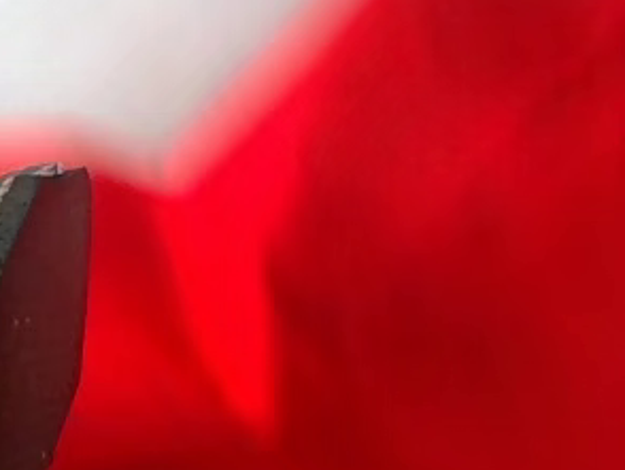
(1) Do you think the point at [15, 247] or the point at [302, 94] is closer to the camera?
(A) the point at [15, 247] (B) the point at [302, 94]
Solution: A
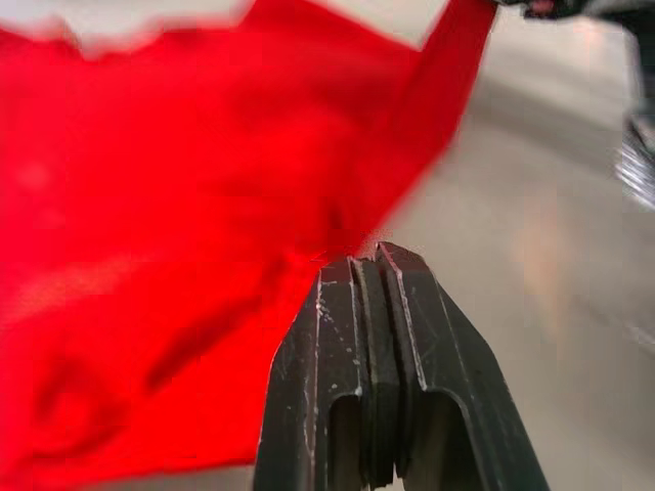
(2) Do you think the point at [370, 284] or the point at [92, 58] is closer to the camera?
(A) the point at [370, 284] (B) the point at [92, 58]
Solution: A
